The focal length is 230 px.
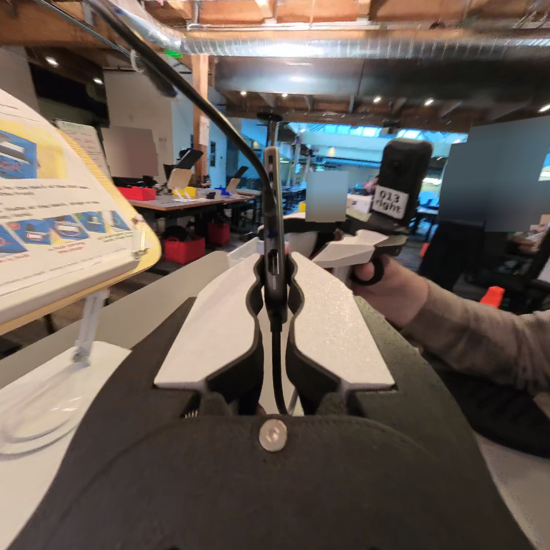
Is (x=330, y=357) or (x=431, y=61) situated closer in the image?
(x=330, y=357)

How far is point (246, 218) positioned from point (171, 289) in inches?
177.28

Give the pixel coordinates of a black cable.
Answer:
[190, 89]

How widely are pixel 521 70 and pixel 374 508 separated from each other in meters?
5.10

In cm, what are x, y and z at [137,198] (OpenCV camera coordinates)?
(-134.9, -74.4, 225.7)

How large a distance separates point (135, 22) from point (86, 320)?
14.332 ft

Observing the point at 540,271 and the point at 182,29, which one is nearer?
the point at 540,271

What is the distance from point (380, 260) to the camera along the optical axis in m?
0.23

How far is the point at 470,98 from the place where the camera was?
3.28m

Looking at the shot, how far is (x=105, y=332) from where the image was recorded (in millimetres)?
404

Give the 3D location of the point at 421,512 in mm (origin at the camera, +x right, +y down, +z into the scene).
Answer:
(25, 41, 39)

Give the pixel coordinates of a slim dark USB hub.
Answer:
(273, 226)

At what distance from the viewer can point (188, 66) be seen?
175.80 inches

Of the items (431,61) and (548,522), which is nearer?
(548,522)

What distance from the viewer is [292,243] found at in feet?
0.82

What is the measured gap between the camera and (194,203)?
8.037ft

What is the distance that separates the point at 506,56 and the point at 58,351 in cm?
462.6

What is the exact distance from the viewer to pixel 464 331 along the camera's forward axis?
31.7cm

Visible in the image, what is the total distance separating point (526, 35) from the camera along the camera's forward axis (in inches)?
98.85
